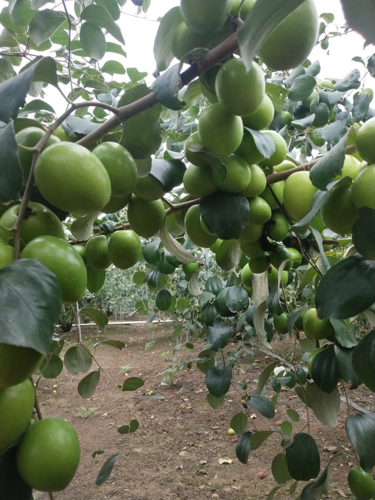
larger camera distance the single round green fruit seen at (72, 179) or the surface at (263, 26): the single round green fruit seen at (72, 179)
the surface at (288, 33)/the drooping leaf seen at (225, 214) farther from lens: the drooping leaf seen at (225, 214)
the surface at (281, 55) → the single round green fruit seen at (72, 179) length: 16.7 centimeters
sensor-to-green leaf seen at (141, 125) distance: 41.1 centimeters
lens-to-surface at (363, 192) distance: 36.0 centimeters
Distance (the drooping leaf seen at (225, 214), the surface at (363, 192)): 11.6 centimeters
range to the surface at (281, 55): 33.4 centimeters
